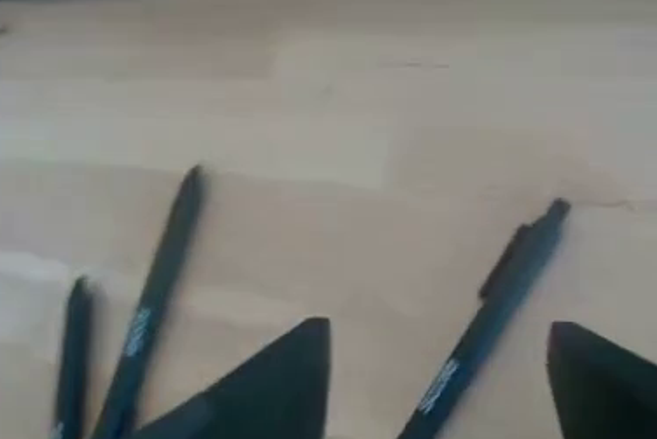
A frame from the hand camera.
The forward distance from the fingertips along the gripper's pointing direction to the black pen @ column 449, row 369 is 7 cm.
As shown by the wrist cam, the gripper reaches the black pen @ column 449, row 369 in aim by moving down.
